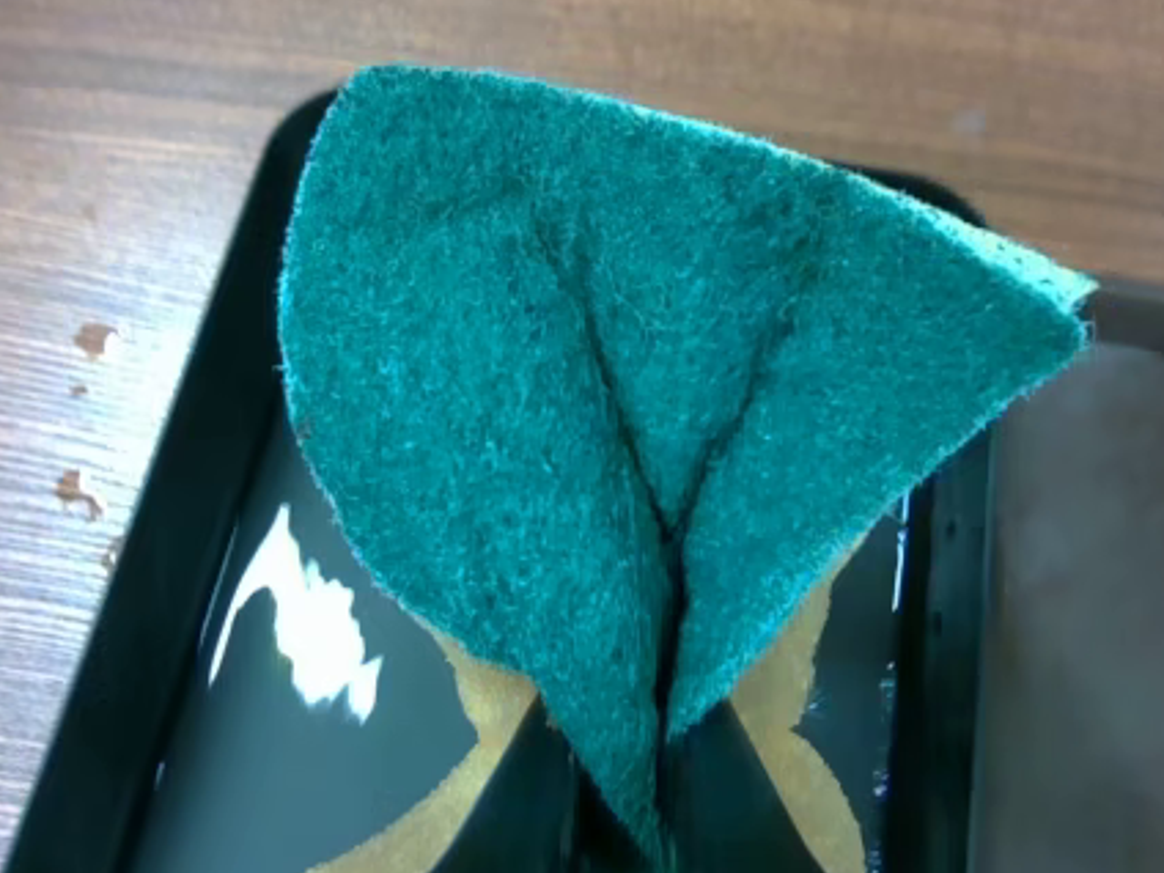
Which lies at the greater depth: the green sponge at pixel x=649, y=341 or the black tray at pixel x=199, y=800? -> the black tray
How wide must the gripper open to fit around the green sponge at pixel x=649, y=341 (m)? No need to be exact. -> 0.06 m
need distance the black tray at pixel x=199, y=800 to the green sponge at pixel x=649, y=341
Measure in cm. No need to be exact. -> 19 cm
